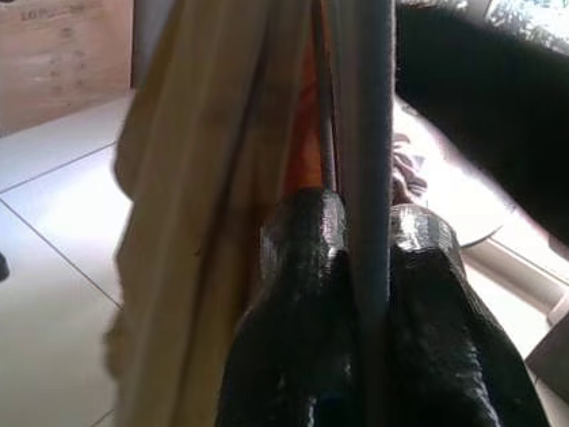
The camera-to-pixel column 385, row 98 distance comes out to 0.061 metres.
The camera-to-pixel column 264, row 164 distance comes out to 0.120 metres.
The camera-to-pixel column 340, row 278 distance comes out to 0.070 metres.
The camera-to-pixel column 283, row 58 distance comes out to 0.116 metres.
